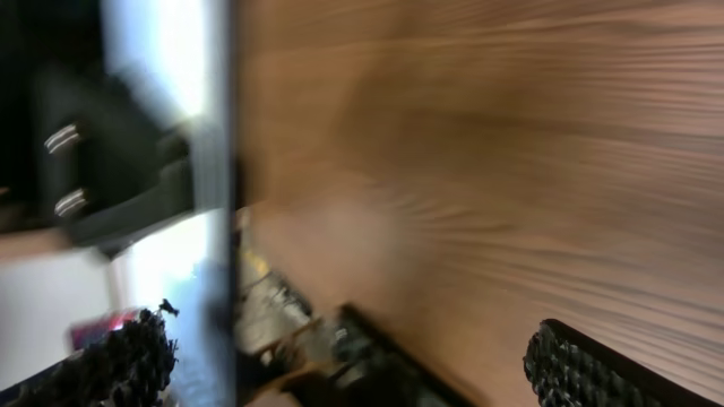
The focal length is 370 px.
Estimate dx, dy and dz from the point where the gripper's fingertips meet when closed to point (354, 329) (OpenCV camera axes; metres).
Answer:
(-0.006, 0.143, 0.415)

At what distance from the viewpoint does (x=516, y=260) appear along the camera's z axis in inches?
12.68

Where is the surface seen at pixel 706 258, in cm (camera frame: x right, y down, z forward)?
(21.1, 3.5, 22.1)

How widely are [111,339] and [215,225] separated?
0.033 m

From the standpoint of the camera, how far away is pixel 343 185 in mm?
524

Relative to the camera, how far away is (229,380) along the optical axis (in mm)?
105

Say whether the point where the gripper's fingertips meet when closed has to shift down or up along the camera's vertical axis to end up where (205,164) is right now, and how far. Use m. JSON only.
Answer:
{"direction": "up", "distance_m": 0.044}

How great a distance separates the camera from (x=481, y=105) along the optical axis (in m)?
0.330

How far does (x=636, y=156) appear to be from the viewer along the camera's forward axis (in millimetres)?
242

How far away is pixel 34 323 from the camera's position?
9.645 ft

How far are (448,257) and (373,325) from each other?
0.600ft

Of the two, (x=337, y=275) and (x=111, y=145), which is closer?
(x=111, y=145)

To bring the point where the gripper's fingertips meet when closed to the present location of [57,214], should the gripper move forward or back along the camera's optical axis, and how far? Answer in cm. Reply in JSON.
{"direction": "forward", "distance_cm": 2.8}

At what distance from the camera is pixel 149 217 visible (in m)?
0.104

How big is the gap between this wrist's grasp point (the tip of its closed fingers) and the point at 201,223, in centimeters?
5.2

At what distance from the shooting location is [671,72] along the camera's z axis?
8.75 inches

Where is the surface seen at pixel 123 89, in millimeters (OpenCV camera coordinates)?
(-71, -34, 109)

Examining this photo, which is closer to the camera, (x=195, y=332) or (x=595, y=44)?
(x=195, y=332)

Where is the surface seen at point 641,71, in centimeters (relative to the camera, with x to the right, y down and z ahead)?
(18.2, -8.4, 23.4)

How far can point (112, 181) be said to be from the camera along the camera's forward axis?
116 millimetres

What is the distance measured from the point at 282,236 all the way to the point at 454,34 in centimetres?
50.0

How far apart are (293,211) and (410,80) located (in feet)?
1.155

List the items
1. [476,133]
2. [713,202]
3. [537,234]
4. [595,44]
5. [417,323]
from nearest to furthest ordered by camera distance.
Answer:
[713,202] < [595,44] < [537,234] < [476,133] < [417,323]

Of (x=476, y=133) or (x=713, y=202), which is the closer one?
(x=713, y=202)

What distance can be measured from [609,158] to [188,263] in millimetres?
273

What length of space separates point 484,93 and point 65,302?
12.783 feet

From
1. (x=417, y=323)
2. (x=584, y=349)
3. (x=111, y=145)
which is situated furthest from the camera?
(x=417, y=323)
